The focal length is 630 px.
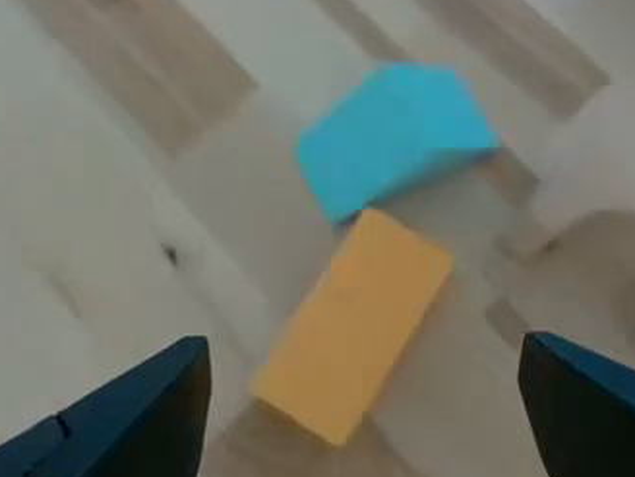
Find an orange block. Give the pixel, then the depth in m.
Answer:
(355,326), 0.169 m

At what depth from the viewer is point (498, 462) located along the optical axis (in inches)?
6.82

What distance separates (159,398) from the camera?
3.13 inches

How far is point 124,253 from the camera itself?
189mm

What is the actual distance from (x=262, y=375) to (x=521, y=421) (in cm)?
7.5

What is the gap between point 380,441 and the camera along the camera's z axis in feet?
0.573

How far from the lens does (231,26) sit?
0.210 m

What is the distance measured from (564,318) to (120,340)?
0.130 meters

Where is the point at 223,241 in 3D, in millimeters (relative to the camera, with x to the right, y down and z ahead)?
(-29, 1, 190)

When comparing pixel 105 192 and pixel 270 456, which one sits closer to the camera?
pixel 270 456

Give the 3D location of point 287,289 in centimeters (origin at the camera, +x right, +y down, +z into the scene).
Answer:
(-0.9, 1.5, 18.6)

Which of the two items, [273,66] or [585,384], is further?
[273,66]

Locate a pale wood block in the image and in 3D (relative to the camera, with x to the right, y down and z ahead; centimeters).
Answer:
(618,268), at (9.0, 0.9, 18.9)

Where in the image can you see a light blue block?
(395, 136)

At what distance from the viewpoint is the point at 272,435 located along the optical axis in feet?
0.573

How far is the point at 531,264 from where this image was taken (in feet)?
0.619

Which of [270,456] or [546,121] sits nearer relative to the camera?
[270,456]

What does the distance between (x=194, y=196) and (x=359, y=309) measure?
2.49 inches

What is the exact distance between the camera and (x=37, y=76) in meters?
0.204

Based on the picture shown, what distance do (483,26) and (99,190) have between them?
0.136 metres
